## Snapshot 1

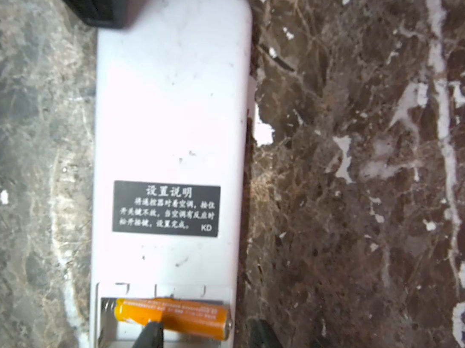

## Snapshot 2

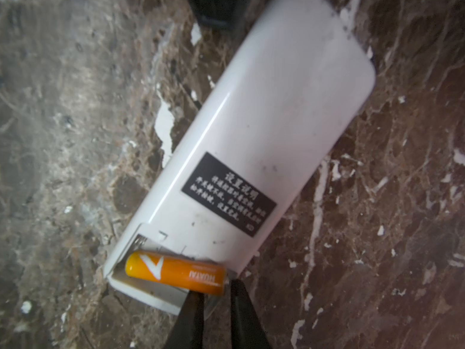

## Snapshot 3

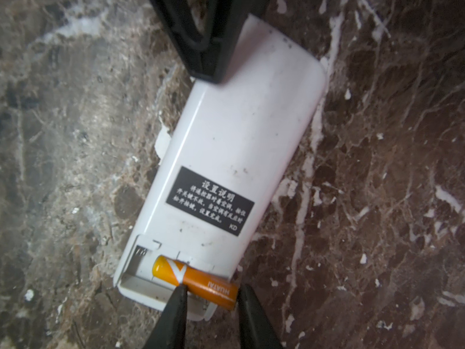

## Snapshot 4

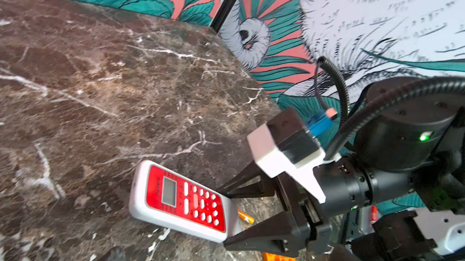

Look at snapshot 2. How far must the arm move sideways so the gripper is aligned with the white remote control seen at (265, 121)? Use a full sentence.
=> Taken left-right from the claw, the white remote control seen at (265, 121) is located 2.0 centimetres right.
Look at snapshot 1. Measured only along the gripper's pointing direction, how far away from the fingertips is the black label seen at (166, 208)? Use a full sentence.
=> Only counting the approach direction, the black label seen at (166, 208) is forward of the fingertip plane by 2.4 centimetres.
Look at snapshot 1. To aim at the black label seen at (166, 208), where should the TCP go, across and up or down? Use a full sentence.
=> Getting the TCP in line with the black label seen at (166, 208) takes 1.2 centimetres left and 3.2 centimetres up.
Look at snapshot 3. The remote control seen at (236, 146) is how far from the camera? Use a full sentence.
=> From the look of it, the remote control seen at (236, 146) is 8.8 centimetres from the camera.
